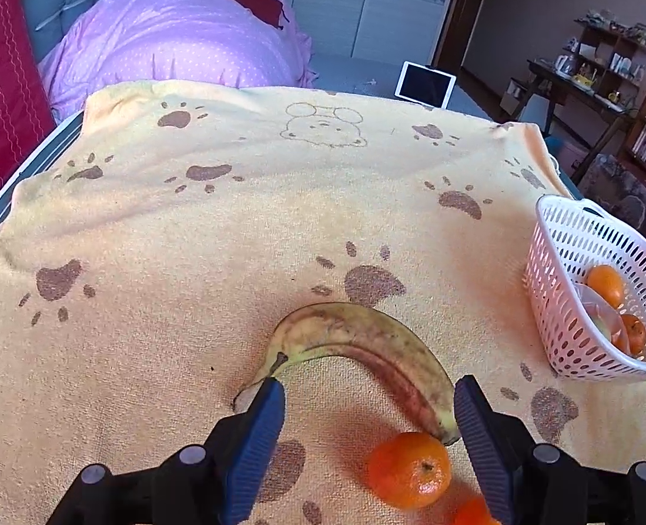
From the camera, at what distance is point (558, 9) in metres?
2.354

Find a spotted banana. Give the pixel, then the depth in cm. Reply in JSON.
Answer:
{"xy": [367, 350], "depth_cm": 19.4}

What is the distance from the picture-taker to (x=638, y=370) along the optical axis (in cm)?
14.3

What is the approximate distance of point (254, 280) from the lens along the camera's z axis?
0.799 feet

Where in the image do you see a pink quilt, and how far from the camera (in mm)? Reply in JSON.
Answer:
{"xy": [179, 32], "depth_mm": 833}

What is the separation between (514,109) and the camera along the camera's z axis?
9.386 ft

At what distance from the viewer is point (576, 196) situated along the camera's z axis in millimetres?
446

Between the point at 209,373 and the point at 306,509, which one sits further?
the point at 209,373

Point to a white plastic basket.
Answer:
(567, 267)

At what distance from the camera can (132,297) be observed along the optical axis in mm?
220

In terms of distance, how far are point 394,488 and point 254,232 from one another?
0.199 meters

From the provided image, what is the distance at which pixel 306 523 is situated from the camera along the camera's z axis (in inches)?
5.60

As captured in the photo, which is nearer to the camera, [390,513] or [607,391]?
[390,513]

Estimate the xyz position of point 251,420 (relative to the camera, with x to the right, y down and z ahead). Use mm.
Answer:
(-20, 42, 90)

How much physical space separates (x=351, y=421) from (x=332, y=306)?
0.216 ft

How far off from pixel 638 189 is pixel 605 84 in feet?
4.053

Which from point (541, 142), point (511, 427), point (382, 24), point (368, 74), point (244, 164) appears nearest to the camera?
point (511, 427)

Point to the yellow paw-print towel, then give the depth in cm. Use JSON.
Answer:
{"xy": [197, 232], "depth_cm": 26.2}

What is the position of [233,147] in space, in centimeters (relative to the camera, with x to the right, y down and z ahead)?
(-9.4, -12.0, 35.6)

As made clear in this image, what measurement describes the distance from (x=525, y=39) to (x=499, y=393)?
169.47 inches

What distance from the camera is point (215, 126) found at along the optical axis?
0.386 meters
